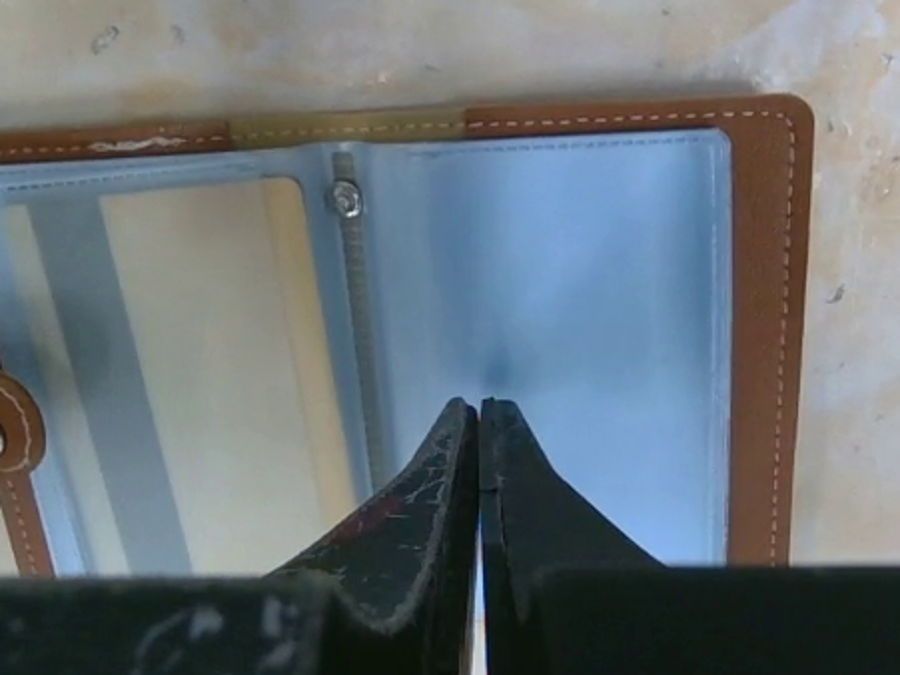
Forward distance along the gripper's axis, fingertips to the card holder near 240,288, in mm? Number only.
23

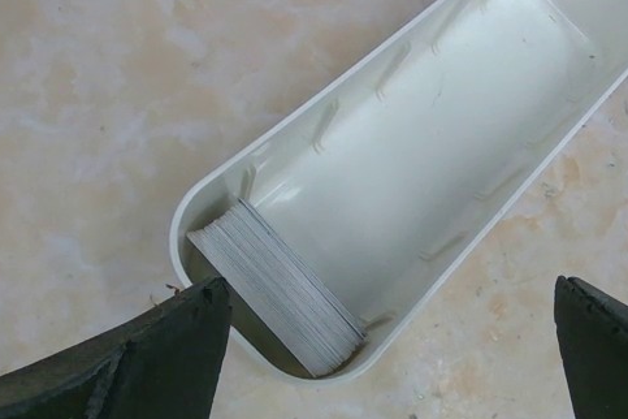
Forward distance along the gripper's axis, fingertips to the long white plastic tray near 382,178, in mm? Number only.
154

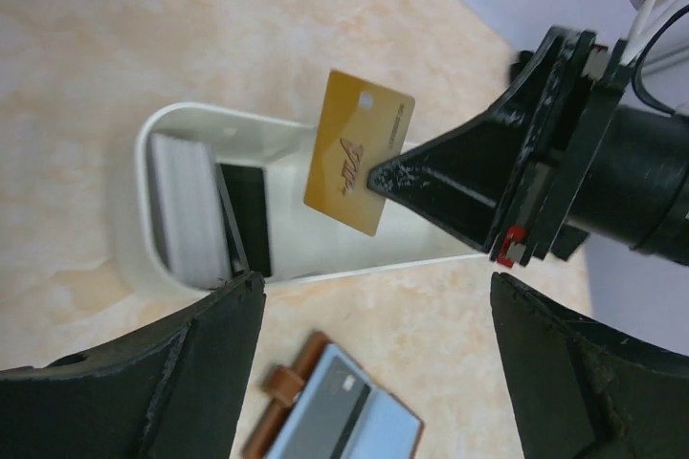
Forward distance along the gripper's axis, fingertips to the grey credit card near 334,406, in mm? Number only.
19

